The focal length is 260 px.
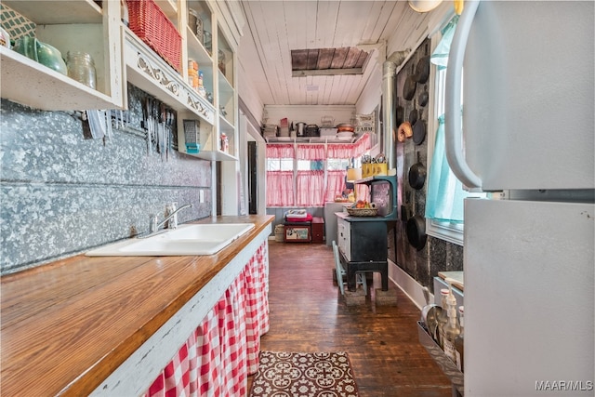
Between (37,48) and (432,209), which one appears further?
(432,209)

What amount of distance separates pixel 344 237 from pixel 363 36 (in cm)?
234

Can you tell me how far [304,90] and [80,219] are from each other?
4.55m

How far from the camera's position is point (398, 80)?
2906 mm

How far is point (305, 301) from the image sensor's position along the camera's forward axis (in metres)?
2.58

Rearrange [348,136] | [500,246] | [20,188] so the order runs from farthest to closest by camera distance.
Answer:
[348,136], [20,188], [500,246]

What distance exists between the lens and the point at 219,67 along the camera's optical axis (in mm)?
2061

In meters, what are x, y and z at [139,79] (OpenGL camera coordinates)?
(-0.63, 0.48, -1.05)

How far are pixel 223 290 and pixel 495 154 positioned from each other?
0.86m

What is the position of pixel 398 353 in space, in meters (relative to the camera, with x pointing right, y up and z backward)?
(0.68, -1.04, -1.75)

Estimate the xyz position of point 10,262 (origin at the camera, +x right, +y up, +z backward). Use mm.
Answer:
(-773, -173, -706)

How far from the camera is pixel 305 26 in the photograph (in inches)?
112

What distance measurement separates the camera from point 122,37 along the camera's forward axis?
830 millimetres

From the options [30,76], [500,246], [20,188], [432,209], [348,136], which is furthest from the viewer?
[348,136]

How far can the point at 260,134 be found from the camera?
5.35m

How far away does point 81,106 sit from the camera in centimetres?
80

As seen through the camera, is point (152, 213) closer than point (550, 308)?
No

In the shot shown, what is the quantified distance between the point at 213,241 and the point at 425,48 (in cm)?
238

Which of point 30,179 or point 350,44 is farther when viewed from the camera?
point 350,44

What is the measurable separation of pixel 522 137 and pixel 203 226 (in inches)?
63.2

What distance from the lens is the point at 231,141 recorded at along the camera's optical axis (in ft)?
7.62

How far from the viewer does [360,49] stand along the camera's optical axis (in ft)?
11.2

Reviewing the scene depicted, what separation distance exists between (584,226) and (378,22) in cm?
314
